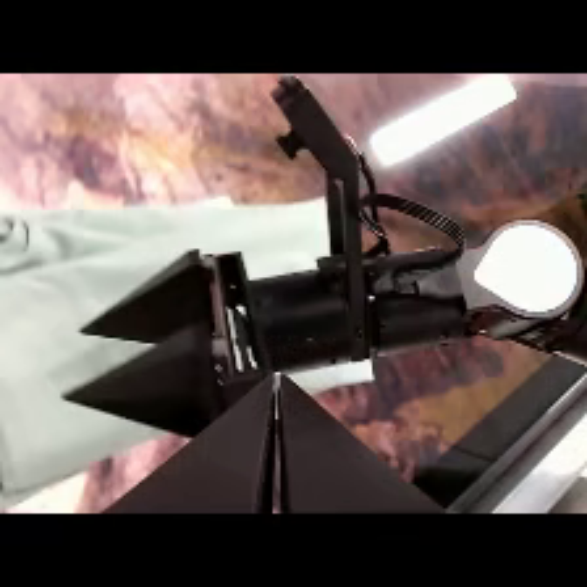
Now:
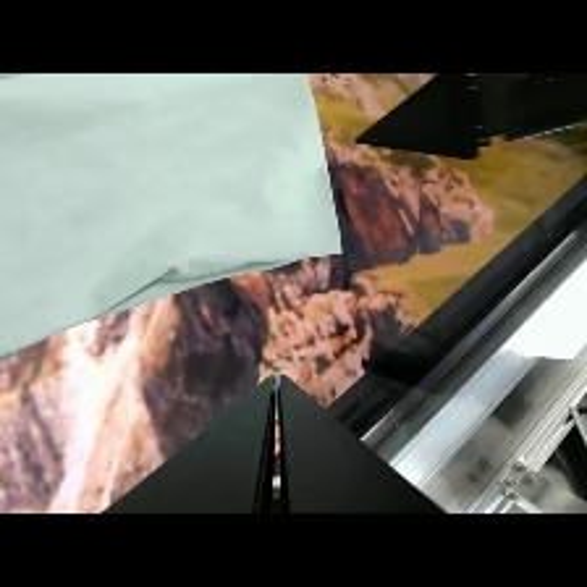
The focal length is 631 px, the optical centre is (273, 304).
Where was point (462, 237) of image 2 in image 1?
[496, 366]
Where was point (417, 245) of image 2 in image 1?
[453, 376]
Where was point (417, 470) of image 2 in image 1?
out of view
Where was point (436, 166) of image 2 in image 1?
hidden
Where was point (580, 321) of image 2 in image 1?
out of view
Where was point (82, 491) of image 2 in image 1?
out of view
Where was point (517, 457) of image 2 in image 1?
out of view
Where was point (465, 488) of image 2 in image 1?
out of view
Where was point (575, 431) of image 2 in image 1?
out of view
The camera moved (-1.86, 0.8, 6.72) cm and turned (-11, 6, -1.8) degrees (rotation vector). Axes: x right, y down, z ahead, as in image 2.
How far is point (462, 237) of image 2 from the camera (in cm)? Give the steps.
In image 1: (496, 366)
Lens distortion: small
Corrected for the turn = (496, 366) rotated by (11, -6, 1.8) degrees = (424, 250)
Disparity in x = 424 - 462 = -38 px
Pixels from centre = 424 - 273 = 151 px
Depth = (focal length * move right - pixels from centre * move ahead) / disparity = (631 * (-1.86) - 151 * 6.72) / (-38) = (-1173.66 - 1014.72) / (-38) = -2188.38 / (-38) = 57.6 cm
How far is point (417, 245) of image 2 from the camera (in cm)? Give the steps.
In image 1: (453, 376)
Lens distortion: small
Corrected for the turn = (453, 376) rotated by (11, -6, 1.8) degrees = (382, 259)
Disparity in x = 382 - 417 = -35 px
Pixels from centre = 382 - 273 = 109 px
Depth = (focal length * move right - pixels from centre * move ahead) / disparity = (631 * (-1.86) - 109 * 6.72) / (-35) = (-1173.66 - 732.48) / (-35) = -1906.14 / (-35) = 54.5 cm
